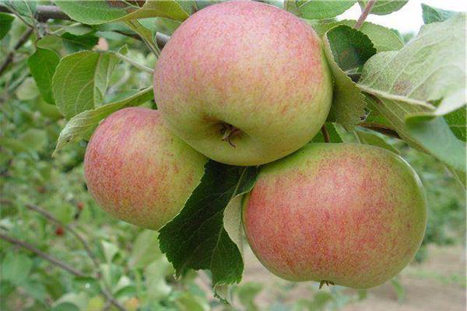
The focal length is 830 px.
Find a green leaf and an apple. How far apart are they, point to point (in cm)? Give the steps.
Green leaf: pixel (207, 225), depth ≈ 38.1 cm
Apple: pixel (337, 215), depth ≈ 34.2 cm
Gap in the image plane ≈ 5.5 cm
Depth gap = 38.1 - 34.2 = 3.9 cm
Distance = √(gap in the image plane² + depth gap²) = √(5.5² + 3.9²) = 6.7 cm
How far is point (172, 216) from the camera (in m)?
0.371
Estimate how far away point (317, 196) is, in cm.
34.4
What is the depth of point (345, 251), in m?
0.344
